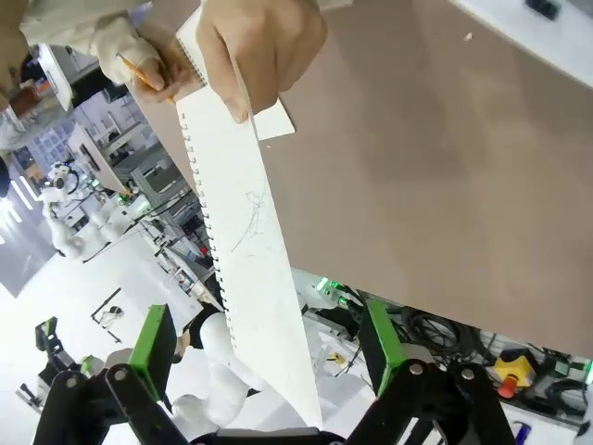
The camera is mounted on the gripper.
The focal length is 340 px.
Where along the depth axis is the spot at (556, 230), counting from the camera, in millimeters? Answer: ~243 mm
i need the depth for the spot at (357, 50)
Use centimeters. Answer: ~27.3 cm
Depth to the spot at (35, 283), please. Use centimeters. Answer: ~232.6 cm
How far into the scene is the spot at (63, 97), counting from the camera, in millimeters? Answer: ~1495 mm
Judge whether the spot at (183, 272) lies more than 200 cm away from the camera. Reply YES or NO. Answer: YES
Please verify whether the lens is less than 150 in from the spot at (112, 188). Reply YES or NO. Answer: YES
